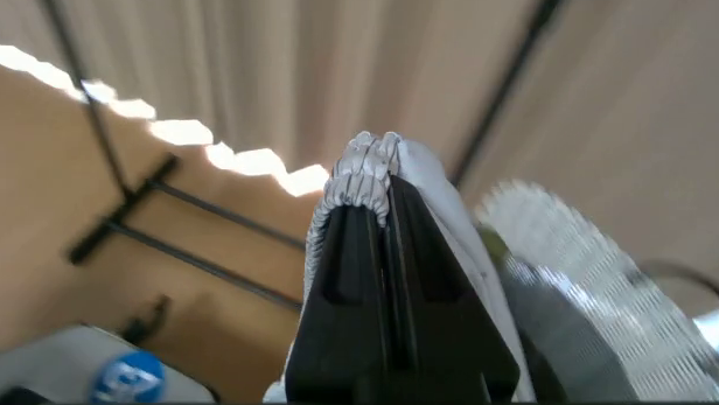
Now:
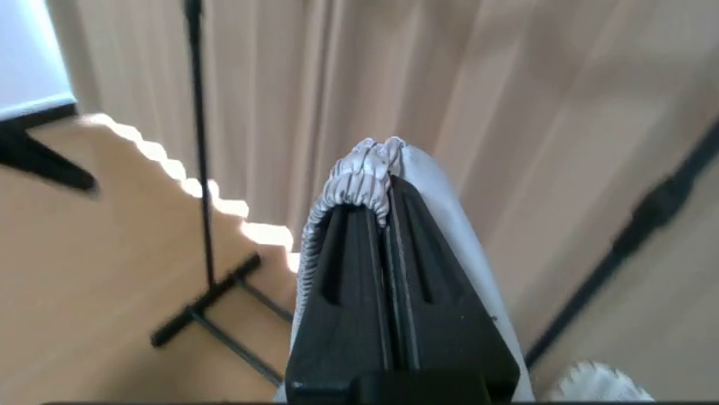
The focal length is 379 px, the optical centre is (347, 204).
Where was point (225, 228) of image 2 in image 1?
[129, 132]
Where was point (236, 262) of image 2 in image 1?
[148, 164]
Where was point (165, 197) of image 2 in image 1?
[45, 108]
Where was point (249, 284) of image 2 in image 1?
[168, 185]
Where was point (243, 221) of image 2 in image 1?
[149, 122]
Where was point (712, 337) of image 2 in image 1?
[617, 153]
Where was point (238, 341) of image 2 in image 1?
[169, 243]
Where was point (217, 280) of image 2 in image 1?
[133, 188]
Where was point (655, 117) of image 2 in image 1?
out of view
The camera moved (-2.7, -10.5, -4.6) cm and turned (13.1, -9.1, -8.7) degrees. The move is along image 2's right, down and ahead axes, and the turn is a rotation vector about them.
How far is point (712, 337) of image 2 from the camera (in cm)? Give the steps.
In image 1: (617, 153)
Lens distortion: too large to triangulate
Depth ~ 74.0 cm
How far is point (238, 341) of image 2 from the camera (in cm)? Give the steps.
In image 1: (169, 243)
Lens distortion: small
With the camera's turn undone = (169, 243) rotated by (-13.1, 9.1, 8.7) degrees = (222, 306)
Shift in y = 306 - 341 = -35 px
Pixels from centre = 306 - 204 = 102 px
Depth = (focal length * move down - pixels from centre * move ahead) / shift = (379 * (-10.5) - 102 * (-4.6)) / (-35) = (-3979.5 - (-469.2)) / (-35) = -3510.3 / (-35) = 100.3 cm
